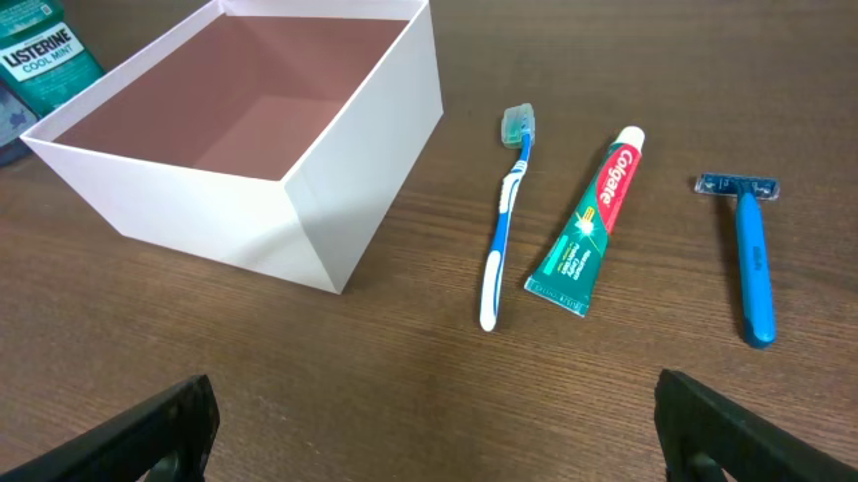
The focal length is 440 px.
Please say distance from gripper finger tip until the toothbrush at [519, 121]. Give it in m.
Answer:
0.271m away.
